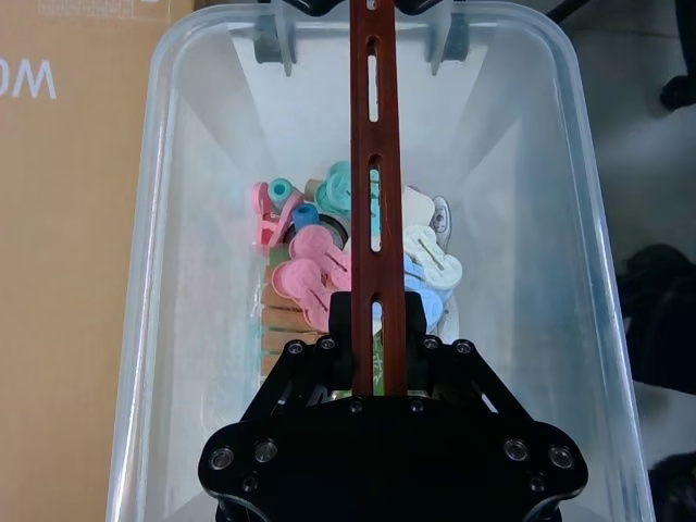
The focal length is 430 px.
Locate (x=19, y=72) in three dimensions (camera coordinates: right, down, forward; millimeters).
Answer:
(-318, -184, 412)

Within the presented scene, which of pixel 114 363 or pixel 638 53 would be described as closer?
pixel 114 363

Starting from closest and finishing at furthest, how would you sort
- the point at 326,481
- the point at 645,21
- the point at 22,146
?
1. the point at 326,481
2. the point at 22,146
3. the point at 645,21

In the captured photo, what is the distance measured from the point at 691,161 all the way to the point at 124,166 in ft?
3.591

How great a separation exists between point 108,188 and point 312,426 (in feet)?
1.284

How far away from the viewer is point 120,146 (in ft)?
1.361

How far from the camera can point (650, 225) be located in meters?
0.924

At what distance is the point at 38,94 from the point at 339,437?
0.472m

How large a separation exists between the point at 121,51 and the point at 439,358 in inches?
17.28

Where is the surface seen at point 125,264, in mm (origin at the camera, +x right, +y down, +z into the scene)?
(-216, 3, 417)

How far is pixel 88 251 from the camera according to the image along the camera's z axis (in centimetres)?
41.5

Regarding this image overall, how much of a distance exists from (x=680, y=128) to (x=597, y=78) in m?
0.212

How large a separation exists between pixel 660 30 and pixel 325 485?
1.172 metres

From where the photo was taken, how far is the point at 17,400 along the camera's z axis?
1.356 ft

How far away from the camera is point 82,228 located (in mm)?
414

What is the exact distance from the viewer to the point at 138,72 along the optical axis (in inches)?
16.35

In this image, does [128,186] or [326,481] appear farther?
[128,186]

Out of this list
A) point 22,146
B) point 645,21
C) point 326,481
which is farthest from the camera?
point 645,21

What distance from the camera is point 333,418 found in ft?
0.388

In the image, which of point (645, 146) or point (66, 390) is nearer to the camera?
point (66, 390)

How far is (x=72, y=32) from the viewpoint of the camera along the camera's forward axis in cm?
41.3

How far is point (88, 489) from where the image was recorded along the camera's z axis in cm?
41.4

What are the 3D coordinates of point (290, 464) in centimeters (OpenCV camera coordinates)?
(-1.4, 5.1, 10.6)
